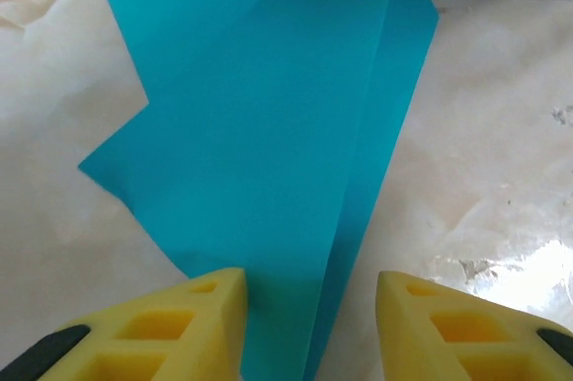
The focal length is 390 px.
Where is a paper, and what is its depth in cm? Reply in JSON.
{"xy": [268, 134], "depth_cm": 11.6}
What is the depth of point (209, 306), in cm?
7.2
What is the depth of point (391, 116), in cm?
12.1
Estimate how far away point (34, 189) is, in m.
0.118
